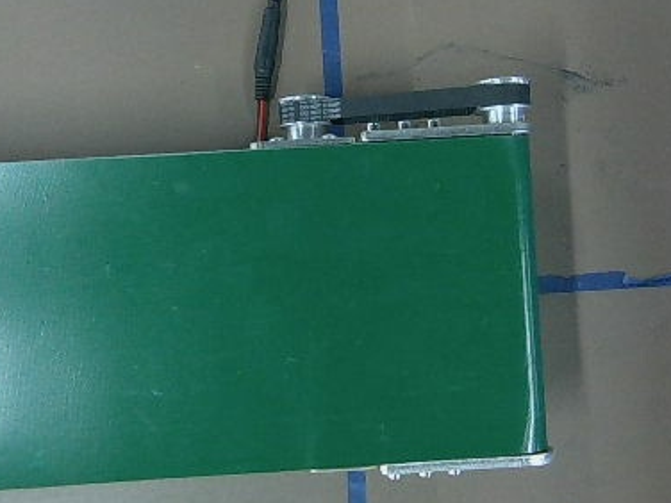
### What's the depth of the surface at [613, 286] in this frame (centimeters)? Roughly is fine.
45

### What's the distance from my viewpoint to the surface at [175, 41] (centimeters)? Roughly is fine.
45

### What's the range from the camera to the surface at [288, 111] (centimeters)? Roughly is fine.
40

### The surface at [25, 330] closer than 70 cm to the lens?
Yes

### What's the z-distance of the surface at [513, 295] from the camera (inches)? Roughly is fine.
15

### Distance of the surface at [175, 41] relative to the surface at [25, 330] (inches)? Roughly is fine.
7

